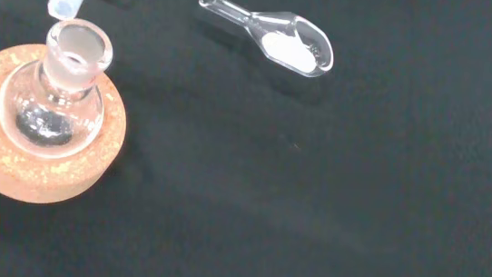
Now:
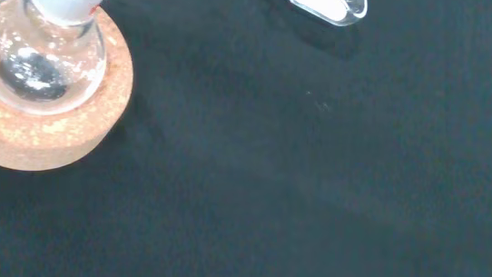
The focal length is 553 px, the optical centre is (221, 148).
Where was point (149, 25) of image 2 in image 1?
[142, 80]
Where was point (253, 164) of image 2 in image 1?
[230, 198]
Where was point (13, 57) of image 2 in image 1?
[28, 113]
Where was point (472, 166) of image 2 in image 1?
[431, 200]
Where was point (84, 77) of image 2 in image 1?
[85, 128]
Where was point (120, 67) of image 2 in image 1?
[115, 118]
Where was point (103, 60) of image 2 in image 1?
[101, 114]
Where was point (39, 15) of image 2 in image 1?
[50, 83]
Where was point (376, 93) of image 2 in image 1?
[342, 136]
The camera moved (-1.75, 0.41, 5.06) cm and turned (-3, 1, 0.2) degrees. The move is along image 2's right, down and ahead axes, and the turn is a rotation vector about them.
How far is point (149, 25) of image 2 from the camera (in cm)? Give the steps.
Same point in image 1: (142, 80)
Lens distortion: small
Without the rotation = (142, 80) rotated by (3, -1, -0.2) degrees = (131, 50)
Disparity in y = 50 - 25 = 25 px
Pixels from centre = 50 - 148 = -98 px
Depth = (focal length × move down - pixels from centre × move ahead) / disparity = (553 × 0.41 - (-98) × 5.06) / 25 = (226.73 - (-495.88)) / 25 = 722.61 / 25 = 28.9 cm
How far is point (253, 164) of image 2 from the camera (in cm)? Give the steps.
Same point in image 1: (230, 198)
Lens distortion: small
Without the rotation = (230, 198) rotated by (3, -1, -0.2) degrees = (220, 169)
Disparity in x = 220 - 253 = -33 px
Pixels from centre = 220 - 221 = -1 px
Depth = (focal length × move right - pixels from centre × move ahead) / disparity = (553 × (-1.75) - (-1) × 5.06) / (-33) = (-967.75 - (-5.06)) / (-33) = -962.69 / (-33) = 29.2 cm
